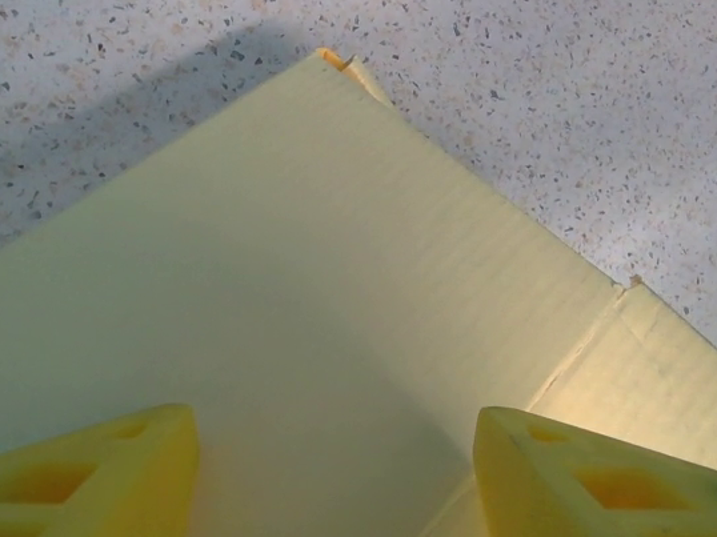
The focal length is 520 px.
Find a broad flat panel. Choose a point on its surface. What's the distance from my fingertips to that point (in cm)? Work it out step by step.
Where the fingertips would meet: pixel (334, 432), depth ≈ 9.3 cm
Broad flat panel: pixel (303, 269), depth ≈ 11.4 cm
Forward = object depth − fingertip depth = 11.4 − 9.3 = 2.1 cm
Right of the fingertips ≈ -0.7 cm
Down from the fingertips ≈ -2.8 cm
Total distance = √(forward² + right² + down²) = √(2.1² + (-0.7)² + (-2.8)²) = 3.6 cm
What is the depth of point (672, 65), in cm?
27.3
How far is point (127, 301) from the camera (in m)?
0.107
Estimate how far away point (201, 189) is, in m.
0.121
